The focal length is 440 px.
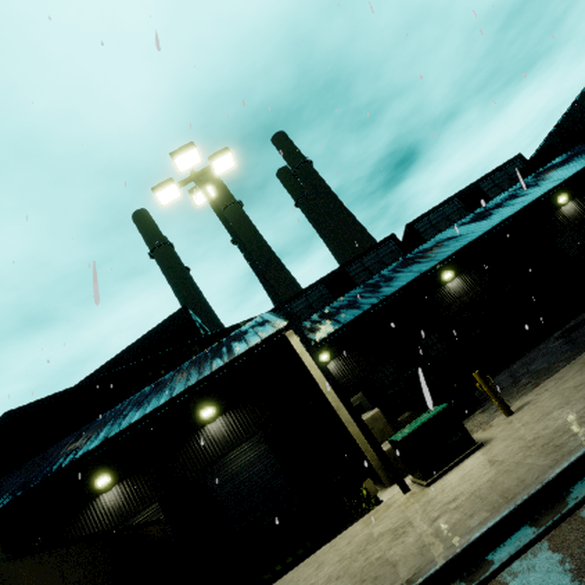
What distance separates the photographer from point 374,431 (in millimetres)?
13976

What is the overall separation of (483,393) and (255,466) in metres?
9.80

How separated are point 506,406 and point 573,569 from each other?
6363 mm

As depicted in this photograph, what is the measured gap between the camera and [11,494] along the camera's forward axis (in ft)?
45.8

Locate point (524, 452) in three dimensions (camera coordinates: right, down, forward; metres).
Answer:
(3.76, 2.60, 7.16)

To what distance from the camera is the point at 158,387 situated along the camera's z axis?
57.8 ft

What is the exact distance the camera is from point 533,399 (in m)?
10.1

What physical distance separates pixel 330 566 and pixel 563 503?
4764 mm

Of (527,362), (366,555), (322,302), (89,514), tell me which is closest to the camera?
(366,555)

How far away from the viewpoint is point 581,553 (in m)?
4.30

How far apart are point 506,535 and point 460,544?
55 centimetres

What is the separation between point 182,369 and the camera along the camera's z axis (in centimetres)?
1864

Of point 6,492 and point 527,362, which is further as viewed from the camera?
point 527,362

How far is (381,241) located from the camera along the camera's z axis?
3156cm

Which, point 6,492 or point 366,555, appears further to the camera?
point 6,492

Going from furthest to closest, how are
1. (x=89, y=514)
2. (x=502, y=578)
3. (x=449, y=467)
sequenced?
(x=89, y=514)
(x=449, y=467)
(x=502, y=578)

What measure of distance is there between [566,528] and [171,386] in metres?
13.4

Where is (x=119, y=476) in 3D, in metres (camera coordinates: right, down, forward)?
(-7.25, 7.73, 18.82)

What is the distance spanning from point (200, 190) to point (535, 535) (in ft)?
35.0

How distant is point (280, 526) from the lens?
1797 centimetres

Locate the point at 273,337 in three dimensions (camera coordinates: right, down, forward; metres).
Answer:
(-0.59, 1.44, 14.19)

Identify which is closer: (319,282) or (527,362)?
(527,362)

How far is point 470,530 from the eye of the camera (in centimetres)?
567
